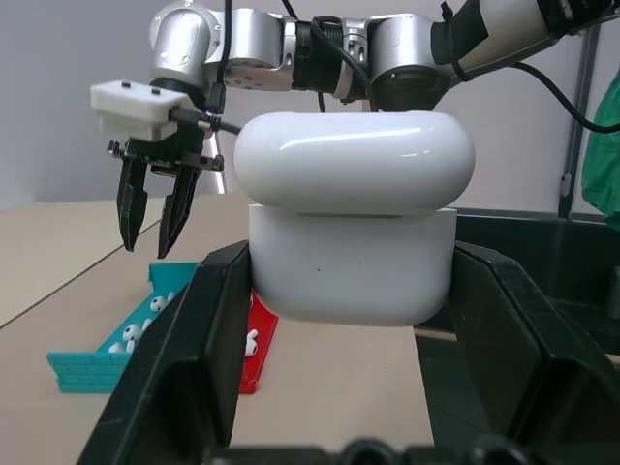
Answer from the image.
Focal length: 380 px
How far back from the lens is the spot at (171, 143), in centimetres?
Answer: About 28.9cm.
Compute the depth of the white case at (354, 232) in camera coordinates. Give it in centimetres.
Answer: About 8.8cm.
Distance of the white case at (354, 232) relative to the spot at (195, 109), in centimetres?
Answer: About 23.5cm.
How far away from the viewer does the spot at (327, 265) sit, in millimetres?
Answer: About 91mm.
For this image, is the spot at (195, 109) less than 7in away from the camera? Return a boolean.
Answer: False
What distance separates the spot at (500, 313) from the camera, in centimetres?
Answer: About 6.9cm.
